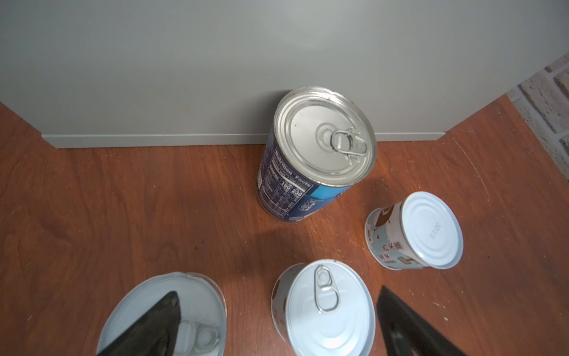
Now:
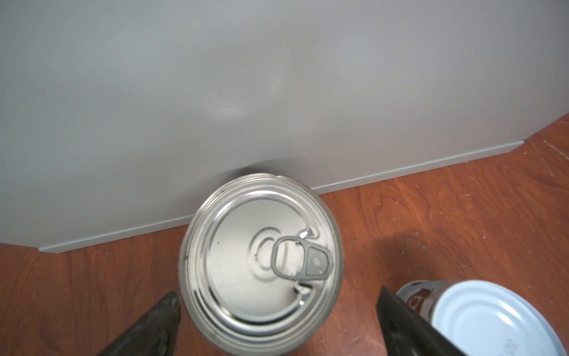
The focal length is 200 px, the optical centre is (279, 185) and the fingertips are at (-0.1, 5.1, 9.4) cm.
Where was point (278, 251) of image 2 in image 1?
[334, 137]
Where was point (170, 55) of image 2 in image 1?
out of view
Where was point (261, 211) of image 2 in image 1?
[323, 112]
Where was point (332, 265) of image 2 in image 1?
[369, 149]
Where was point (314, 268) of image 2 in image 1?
[358, 149]
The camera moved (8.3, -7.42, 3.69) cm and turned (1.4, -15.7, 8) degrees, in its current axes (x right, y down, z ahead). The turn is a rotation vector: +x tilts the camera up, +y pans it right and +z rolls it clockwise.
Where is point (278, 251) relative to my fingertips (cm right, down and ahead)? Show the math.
Same point in image 1: (334, 137)
Lens distortion: small
With the camera's turn undone = (334, 137) rotated by (-1.4, 15.7, -8) degrees = (391, 125)
Disparity in y = 125 − 251 = -126 px
Pixels from centre = 125 − 185 = -60 px
Depth = (focal length × move down − pixels from centre × move ahead) / disparity = (200 × (-7.42) − (-60) × 3.69) / (-126) = (-1484 − (-221.4)) / (-126) = -1262.6 / (-126) = 10.0 cm
Right of the camera ≈ -0.1 cm
Down from the camera ≈ 3.1 cm
Offset = (right, down, depth) − fingertips = (-0.1, 3.1, 10.0) − (-0.1, 5.1, 9.4) = (0.0, -2.0, 0.6) cm
Between the fingers? maybe
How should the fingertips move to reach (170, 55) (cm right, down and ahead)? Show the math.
Same point in image 1: out of view, so can't triangulate
Depth by eye ≈ 7.6 cm
Right of the camera ≈ -4.1 cm
Down from the camera ≈ -4.6 cm
Offset = (right, down, depth) − fingertips = (-4.1, -4.6, 7.6) − (-0.1, 5.1, 9.4) = (-4.0, -9.7, -1.8) cm
Between the fingers? no
